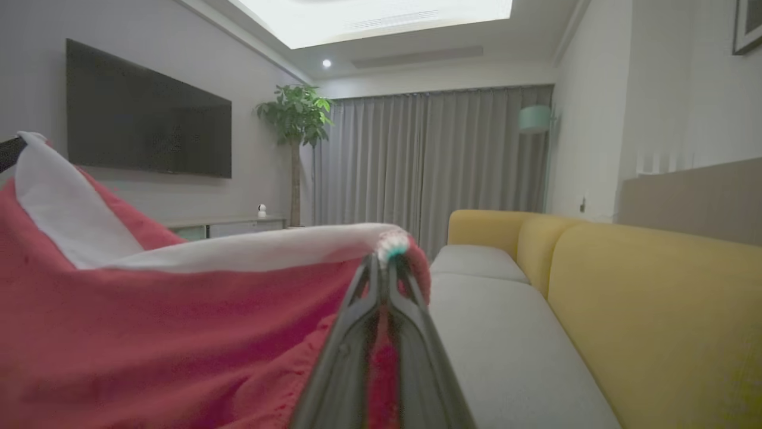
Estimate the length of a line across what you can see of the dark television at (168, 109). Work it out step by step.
Actual size ≈ 119.9 cm
Edge pixels: (65, 104), (231, 113)
Size in pixels = sqrt((231 - 65)^2 + (113 - 104)^2) = 166 px
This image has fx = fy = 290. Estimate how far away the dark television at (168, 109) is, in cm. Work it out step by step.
Depth = focal length * actual size / size in pixels = 290 * 119.9 / 166 = 209.5 cm
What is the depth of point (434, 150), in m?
3.638
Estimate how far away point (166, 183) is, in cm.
226.3
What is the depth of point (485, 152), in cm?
345.7
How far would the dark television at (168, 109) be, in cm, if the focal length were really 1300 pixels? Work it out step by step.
Depth = focal length * actual size / size in pixels = 1300 * 119.9 / 166 = 939.0 cm
